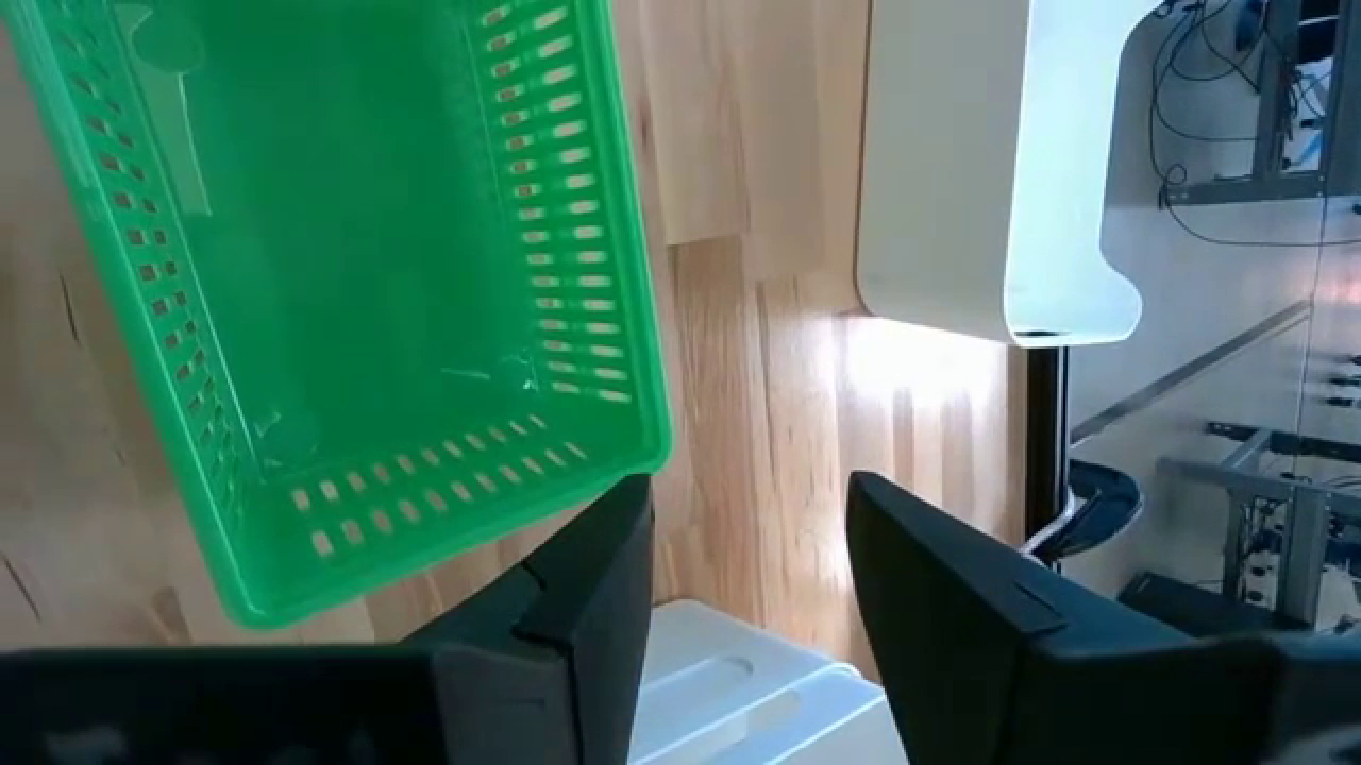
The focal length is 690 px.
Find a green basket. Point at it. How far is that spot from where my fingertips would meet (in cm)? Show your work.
Where the fingertips would meet: at (758, 502), depth ≈ 10.9 cm
Green basket: at (364, 279), depth ≈ 20.5 cm
Forward = object depth − fingertip depth = 20.5 − 10.9 = 9.6 cm
Right of the fingertips ≈ -10.8 cm
Down from the fingertips ≈ -5.0 cm
Total distance = √(forward² + right² + down²) = √(9.6² + (-10.8)² + (-5.0)²) = 15.3 cm
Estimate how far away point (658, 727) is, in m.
0.206
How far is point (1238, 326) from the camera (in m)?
3.182
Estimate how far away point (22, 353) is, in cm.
16.2
